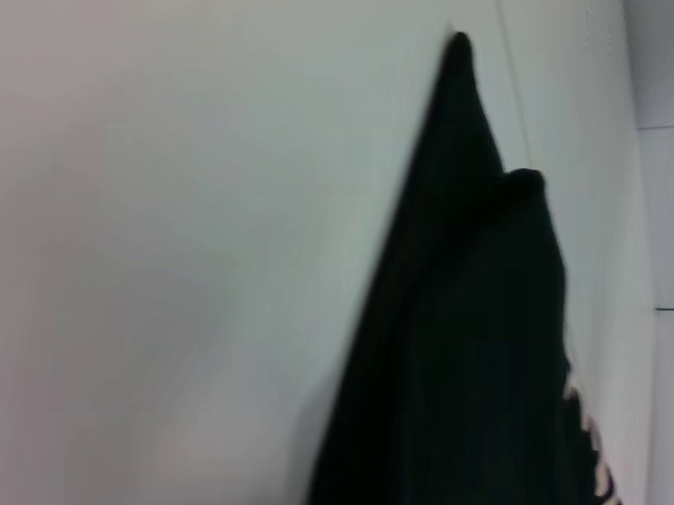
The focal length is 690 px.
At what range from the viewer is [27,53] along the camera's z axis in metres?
0.116

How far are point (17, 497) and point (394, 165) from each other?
170mm

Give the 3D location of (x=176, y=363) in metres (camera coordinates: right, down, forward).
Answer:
(-0.034, 0.023, 0.146)

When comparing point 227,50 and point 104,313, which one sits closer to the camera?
point 104,313

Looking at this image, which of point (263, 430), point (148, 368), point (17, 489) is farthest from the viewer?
point (263, 430)

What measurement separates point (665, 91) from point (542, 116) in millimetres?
593

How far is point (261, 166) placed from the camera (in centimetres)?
17.5

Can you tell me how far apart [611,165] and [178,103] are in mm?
701

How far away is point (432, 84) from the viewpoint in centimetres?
28.7

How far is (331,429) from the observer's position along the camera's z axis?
204 mm

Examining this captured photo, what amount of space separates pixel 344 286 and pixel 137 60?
3.92 inches

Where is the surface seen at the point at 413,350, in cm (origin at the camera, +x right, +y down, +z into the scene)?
(2.7, 3.5, 24.5)

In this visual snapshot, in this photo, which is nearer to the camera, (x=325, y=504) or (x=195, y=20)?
(x=195, y=20)

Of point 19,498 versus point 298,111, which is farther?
point 298,111

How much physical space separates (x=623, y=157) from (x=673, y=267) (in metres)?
0.400

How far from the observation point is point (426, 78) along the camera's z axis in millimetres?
280

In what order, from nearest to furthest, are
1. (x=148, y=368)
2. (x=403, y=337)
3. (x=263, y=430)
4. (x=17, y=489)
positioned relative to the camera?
1. (x=17, y=489)
2. (x=148, y=368)
3. (x=263, y=430)
4. (x=403, y=337)

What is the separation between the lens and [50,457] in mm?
119

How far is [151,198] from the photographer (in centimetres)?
14.0

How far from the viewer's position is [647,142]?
3.358ft

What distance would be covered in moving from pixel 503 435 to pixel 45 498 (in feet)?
0.822

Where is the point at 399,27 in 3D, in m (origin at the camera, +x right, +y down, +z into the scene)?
(0.023, -0.083, 0.257)

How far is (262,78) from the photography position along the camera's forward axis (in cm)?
17.6
